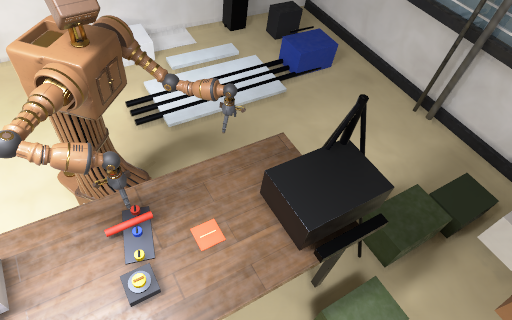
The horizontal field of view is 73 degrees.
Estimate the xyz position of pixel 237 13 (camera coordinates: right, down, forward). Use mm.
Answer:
(-221, -1752, 4175)

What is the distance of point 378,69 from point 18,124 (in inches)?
150.88

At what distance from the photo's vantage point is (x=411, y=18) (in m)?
3.65

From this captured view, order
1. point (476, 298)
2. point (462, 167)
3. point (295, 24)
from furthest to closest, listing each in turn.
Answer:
point (295, 24)
point (462, 167)
point (476, 298)

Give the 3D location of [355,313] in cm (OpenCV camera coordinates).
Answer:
(59.2, 91.4, 207.8)

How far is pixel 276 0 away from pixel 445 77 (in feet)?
7.79

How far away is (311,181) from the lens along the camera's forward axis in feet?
5.67

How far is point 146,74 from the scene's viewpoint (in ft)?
11.84

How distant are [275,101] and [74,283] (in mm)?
2570

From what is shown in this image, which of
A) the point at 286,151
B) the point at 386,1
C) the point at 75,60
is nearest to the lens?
the point at 75,60

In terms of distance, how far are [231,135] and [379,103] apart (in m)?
1.70

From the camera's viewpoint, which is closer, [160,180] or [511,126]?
[160,180]

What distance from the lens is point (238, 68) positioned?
378.5 centimetres

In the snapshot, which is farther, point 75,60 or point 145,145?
point 145,145

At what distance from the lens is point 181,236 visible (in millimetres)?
1677

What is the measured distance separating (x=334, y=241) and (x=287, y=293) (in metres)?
0.83

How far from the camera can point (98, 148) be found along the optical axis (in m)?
2.10

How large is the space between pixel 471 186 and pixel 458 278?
0.77 metres

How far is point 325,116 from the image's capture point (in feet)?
11.57

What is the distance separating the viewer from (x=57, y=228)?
64.14 inches

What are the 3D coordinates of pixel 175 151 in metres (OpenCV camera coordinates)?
(-0.693, -0.073, 3.008)

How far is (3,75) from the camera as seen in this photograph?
3350mm

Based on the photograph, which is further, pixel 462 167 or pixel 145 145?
pixel 462 167
